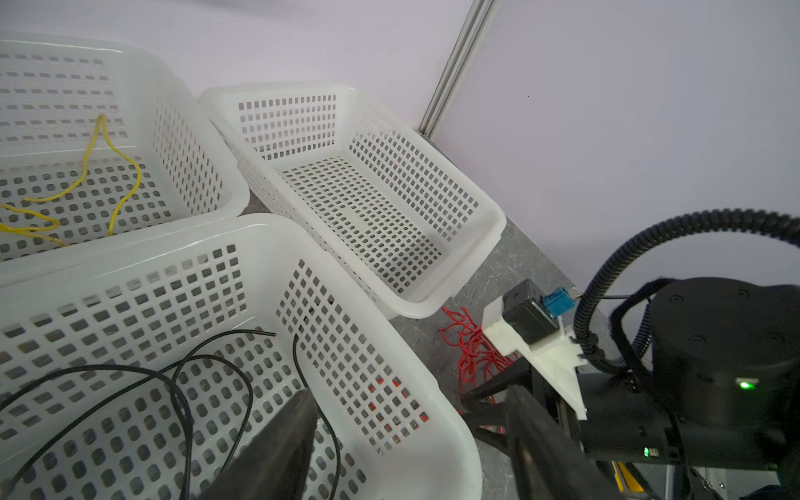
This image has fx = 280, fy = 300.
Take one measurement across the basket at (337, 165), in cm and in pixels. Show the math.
Real size ≈ 35.3 cm
Edges: (248, 84), (465, 282)
Size in the image = sqrt((465 - 248)^2 + (282 - 84)^2) = 294 px
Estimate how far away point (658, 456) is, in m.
0.184
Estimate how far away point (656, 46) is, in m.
0.453
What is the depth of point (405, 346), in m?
0.223
